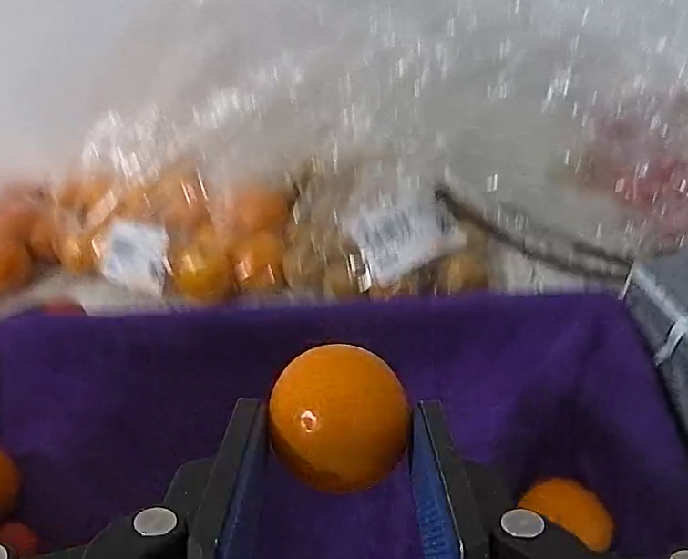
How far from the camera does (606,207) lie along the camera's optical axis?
0.269 metres

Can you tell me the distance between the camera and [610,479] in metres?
0.180

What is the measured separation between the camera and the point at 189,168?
0.335m

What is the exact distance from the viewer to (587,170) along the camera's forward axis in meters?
0.285

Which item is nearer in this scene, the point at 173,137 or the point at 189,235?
the point at 189,235

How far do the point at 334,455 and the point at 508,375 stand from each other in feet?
0.449

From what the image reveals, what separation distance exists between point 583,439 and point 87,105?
1.238 ft

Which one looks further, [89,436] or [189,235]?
[189,235]

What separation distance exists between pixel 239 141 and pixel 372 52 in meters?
0.097

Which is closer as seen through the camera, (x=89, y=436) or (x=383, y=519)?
(x=383, y=519)

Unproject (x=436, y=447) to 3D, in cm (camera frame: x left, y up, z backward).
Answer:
(-1.8, -3.2, -10.2)

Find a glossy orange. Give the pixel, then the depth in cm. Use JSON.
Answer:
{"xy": [340, 418], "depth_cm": 10.8}

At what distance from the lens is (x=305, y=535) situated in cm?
19.8

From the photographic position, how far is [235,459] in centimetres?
9.6

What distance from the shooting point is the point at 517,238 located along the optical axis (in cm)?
26.6

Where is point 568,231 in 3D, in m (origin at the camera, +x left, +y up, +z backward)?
(-0.112, 0.024, -0.264)

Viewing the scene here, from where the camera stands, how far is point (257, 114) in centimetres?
32.8

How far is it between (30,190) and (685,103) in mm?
463
